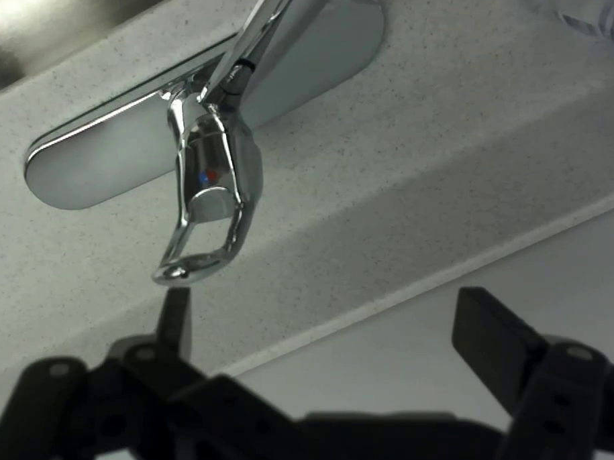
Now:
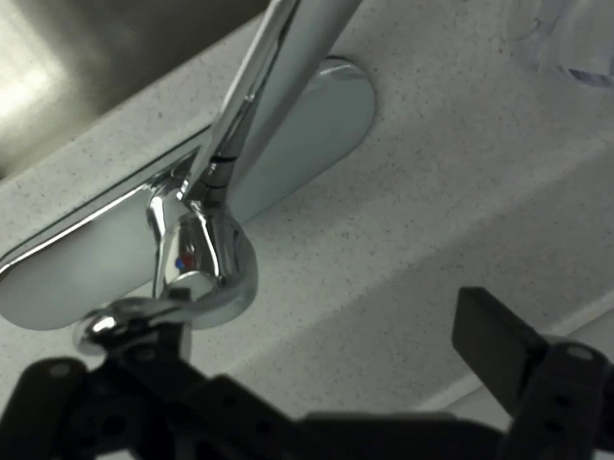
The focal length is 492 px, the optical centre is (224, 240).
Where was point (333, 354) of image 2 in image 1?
[317, 255]
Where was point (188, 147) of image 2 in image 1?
[210, 55]
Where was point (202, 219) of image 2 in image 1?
[219, 121]
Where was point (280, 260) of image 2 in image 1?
[279, 169]
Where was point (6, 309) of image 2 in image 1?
[35, 187]
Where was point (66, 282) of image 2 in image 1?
[91, 169]
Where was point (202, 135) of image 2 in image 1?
[224, 44]
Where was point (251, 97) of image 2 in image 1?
[277, 14]
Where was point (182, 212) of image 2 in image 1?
[200, 113]
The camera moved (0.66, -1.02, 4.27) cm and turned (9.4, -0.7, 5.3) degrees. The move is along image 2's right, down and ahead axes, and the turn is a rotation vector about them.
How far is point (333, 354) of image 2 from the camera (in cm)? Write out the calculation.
Same point in image 1: (317, 255)
Lens distortion: small
Without the rotation = (317, 255) rotated by (-9.4, 0.7, -5.3) degrees = (330, 328)
Shift in y = 328 - 354 = -26 px
Pixels from centre = 328 - 240 = 88 px
Depth = (focal length · move down - pixels from centre · move ahead) / shift = (492 · (-1.02) - 88 · 4.27) / (-26) = (-501.84 - 375.76) / (-26) = -877.6 / (-26) = 33.8 cm
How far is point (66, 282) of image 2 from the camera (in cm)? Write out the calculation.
Same point in image 1: (91, 169)
Lens distortion: small
Without the rotation = (91, 169) rotated by (-9.4, 0.7, -5.3) degrees = (96, 262)
Shift in x = 96 - 66 = 30 px
Pixels from centre = 96 - 224 = -128 px
Depth = (focal length · move right - pixels from centre · move ahead) / shift = (492 · 0.66 - (-128) · 4.27) / 30 = (324.72 - (-546.56)) / 30 = 871.28 / 30 = 29.0 cm
